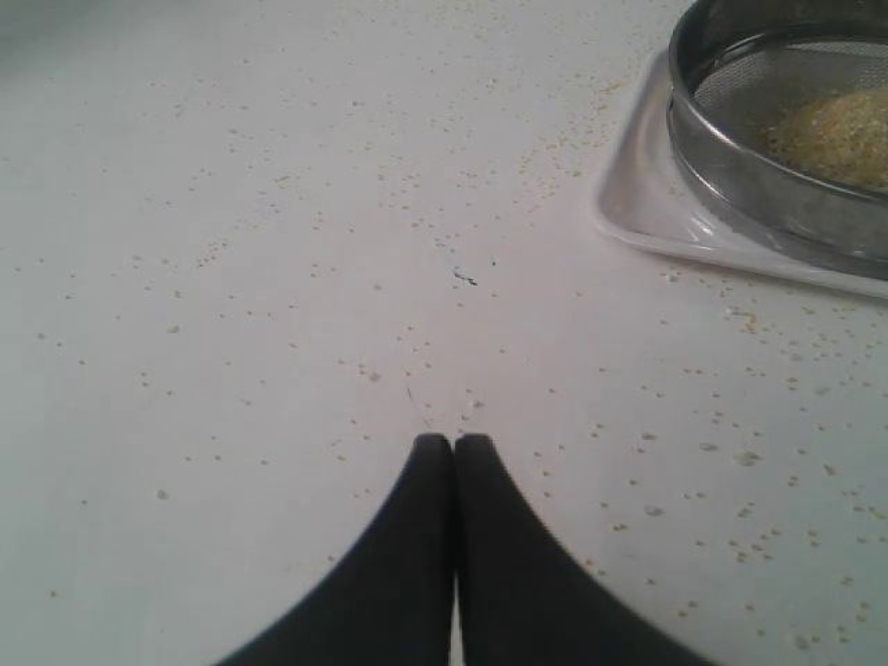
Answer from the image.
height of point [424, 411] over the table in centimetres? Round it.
0
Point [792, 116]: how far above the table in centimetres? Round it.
2
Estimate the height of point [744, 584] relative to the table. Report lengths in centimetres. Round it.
0
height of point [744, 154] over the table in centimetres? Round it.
5
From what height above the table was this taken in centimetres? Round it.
23
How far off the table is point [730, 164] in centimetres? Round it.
4
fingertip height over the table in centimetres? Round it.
12
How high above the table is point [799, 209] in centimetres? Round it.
3
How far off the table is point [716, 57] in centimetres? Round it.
3
